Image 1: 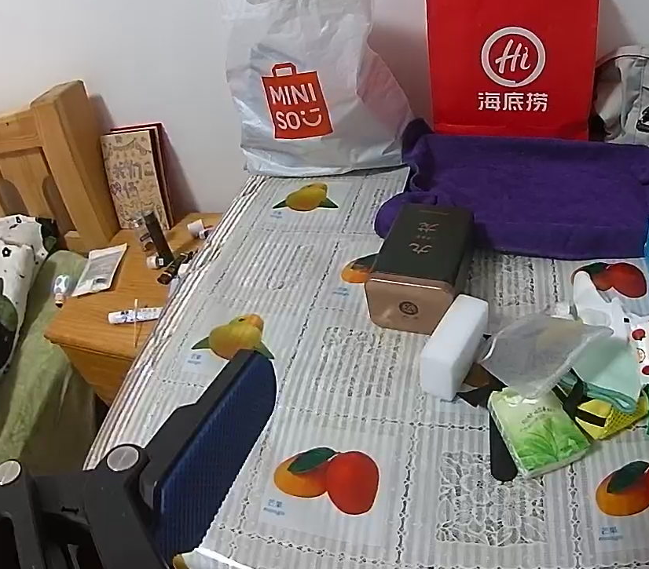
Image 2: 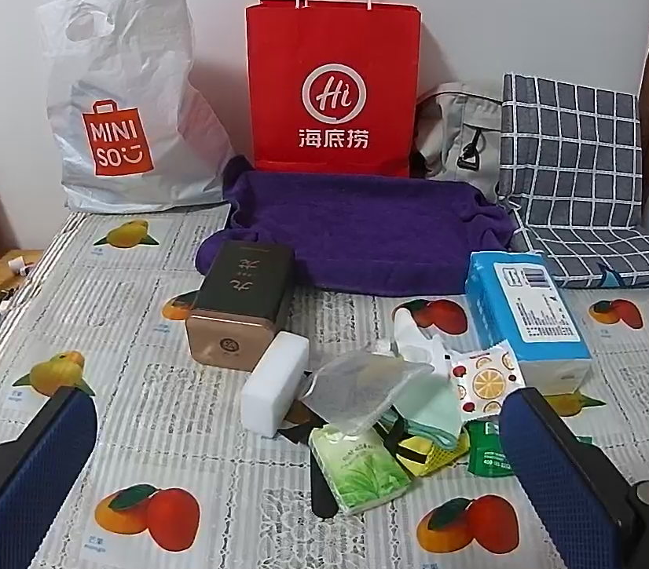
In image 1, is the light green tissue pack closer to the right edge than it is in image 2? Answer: yes
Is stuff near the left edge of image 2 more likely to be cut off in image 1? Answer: no
